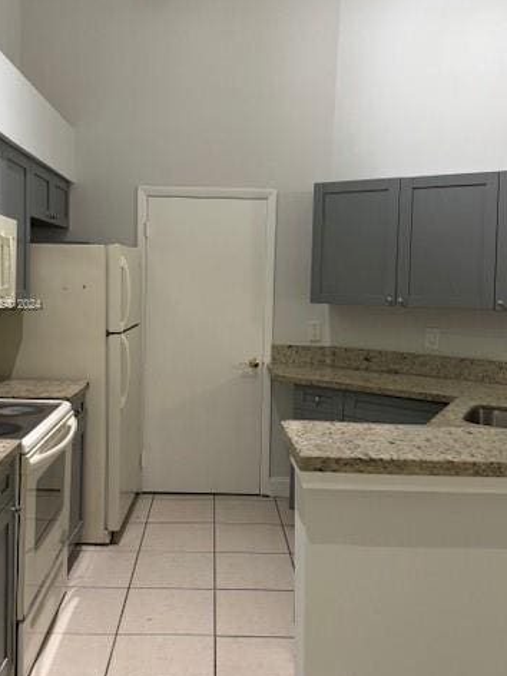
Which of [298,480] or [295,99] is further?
[295,99]

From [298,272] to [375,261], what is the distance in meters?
0.65

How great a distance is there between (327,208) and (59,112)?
179 centimetres

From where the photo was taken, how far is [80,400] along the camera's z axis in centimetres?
345

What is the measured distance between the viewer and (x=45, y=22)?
13.8 feet

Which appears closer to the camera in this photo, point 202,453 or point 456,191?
point 456,191

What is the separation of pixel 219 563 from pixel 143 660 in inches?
36.7

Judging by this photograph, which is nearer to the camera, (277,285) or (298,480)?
(298,480)

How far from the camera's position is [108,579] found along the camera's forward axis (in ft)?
10.8

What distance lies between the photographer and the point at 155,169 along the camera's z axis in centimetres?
432

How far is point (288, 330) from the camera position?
4464mm

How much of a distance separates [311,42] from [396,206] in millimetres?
1277

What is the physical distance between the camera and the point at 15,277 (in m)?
3.05

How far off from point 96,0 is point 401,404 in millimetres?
3093

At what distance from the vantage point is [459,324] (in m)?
4.03

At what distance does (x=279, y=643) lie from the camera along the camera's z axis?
9.13ft

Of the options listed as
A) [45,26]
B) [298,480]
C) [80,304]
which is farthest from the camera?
[45,26]

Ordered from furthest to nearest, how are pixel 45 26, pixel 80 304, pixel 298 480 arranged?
pixel 45 26
pixel 80 304
pixel 298 480

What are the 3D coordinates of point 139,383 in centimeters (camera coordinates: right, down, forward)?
(-72, 28, 431)

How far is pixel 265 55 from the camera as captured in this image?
4271mm

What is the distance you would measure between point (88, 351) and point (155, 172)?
1.37 m

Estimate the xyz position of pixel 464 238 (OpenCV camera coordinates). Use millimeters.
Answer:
(1108, -525, 3648)

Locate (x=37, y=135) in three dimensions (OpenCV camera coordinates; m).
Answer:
(-1.10, -1.03, 3.42)
